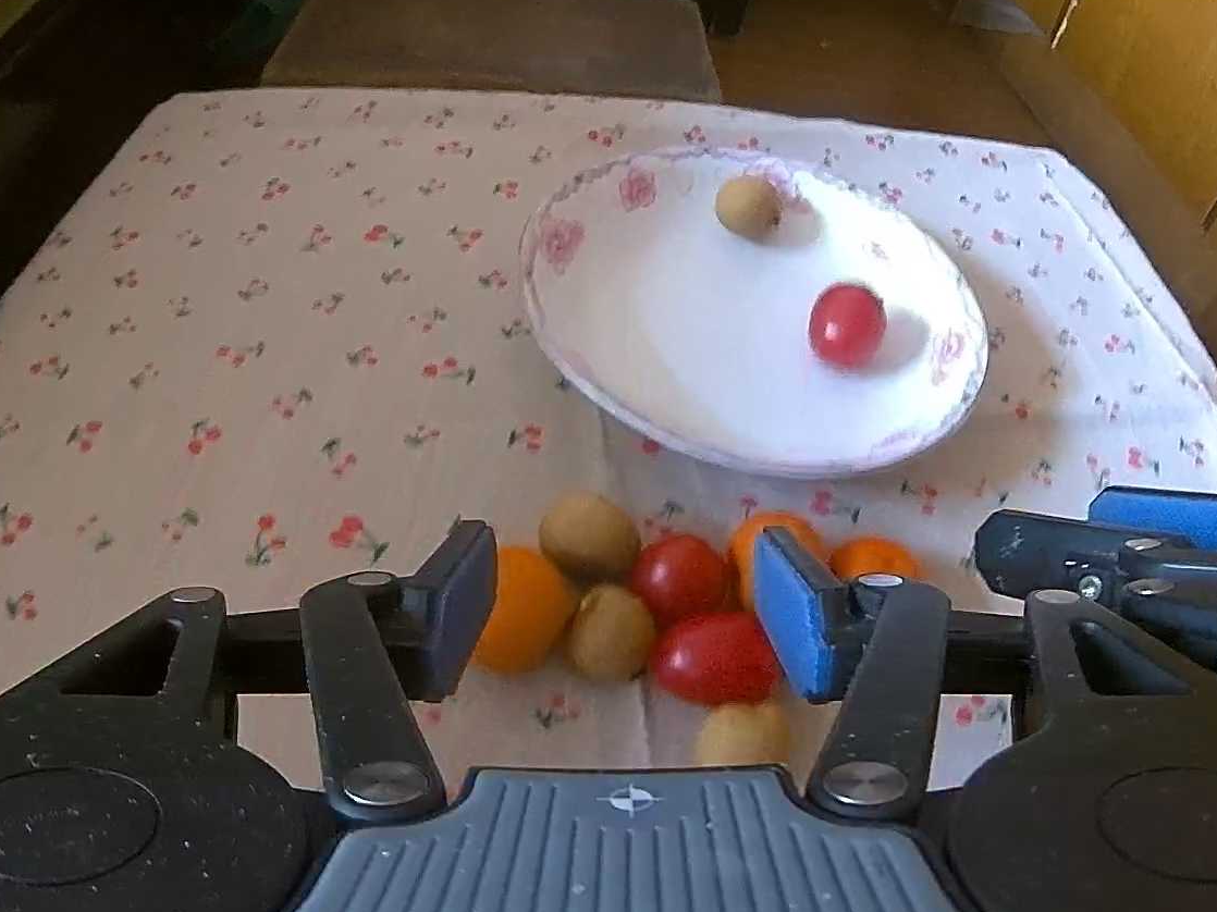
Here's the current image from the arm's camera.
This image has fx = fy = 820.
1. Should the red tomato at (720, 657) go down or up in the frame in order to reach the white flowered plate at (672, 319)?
Up
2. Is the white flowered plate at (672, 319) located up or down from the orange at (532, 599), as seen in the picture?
Up
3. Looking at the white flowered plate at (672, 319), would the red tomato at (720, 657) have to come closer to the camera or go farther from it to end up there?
Farther
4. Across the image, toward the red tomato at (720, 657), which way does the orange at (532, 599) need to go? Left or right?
Right
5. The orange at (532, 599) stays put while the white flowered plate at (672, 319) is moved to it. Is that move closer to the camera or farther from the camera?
Closer
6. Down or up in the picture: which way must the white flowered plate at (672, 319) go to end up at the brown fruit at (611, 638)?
Down
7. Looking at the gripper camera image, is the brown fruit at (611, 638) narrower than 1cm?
No
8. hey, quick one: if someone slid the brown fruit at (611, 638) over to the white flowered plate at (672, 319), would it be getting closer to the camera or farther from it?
Farther
